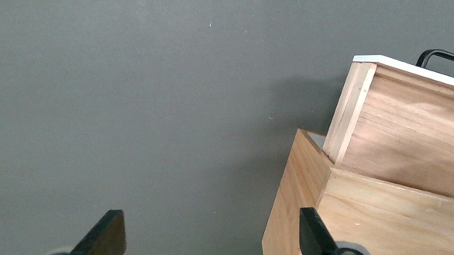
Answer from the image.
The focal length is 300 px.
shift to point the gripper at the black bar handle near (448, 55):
Right: 0.300 m and up: 0.121 m
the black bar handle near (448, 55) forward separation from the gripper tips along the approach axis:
0.248 m
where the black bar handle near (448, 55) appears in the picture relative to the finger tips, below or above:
Above
